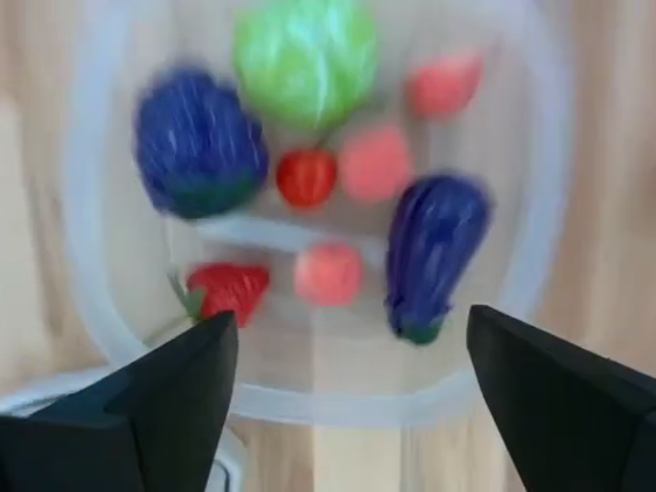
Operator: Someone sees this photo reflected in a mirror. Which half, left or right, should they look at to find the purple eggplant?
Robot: left
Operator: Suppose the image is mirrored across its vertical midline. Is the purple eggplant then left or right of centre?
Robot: left
